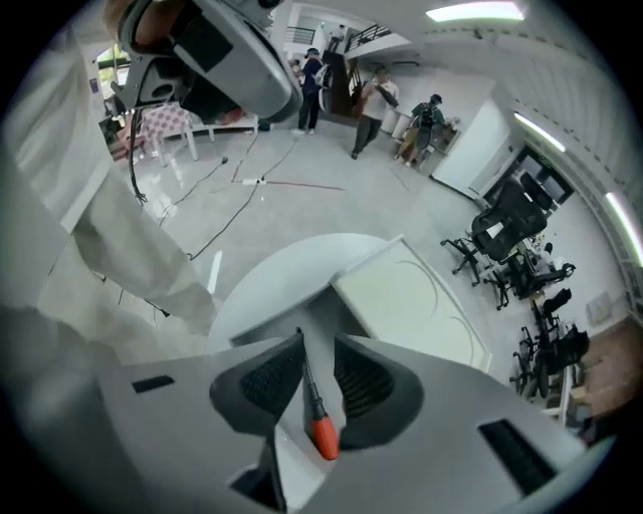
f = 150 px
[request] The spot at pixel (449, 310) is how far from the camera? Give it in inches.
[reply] around 6.0 inches
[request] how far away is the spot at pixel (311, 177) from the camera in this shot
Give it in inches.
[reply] around 59.7 inches
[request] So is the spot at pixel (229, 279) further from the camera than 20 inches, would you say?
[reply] yep
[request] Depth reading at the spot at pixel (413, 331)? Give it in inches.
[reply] around 5.2 inches
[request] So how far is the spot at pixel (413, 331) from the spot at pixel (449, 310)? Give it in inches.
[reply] around 2.9 inches
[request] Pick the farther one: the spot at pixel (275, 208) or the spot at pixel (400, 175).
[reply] the spot at pixel (400, 175)
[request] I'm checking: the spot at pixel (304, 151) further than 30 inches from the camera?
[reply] yep
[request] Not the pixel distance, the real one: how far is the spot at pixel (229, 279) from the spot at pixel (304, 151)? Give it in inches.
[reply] around 77.2 inches
